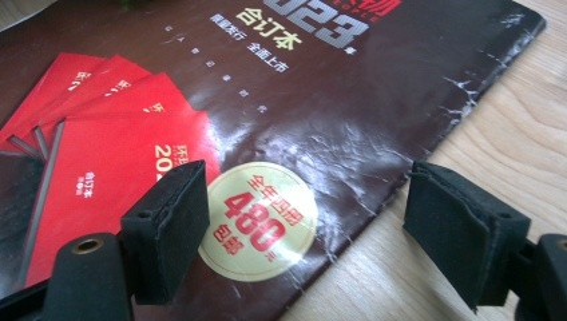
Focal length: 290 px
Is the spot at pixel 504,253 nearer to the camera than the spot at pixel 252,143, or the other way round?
The spot at pixel 504,253

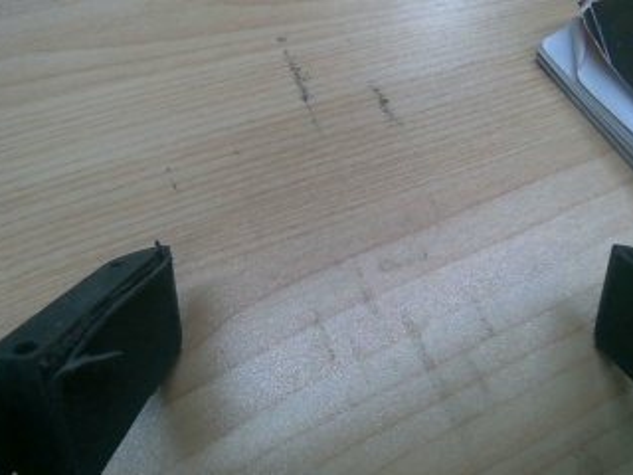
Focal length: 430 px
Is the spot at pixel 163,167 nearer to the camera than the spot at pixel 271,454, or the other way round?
The spot at pixel 271,454

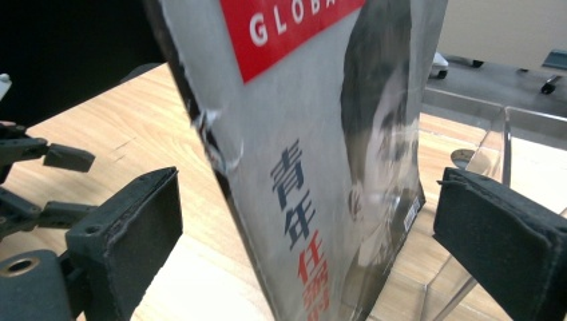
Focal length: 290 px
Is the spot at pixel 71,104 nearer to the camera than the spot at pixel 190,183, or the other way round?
The spot at pixel 190,183

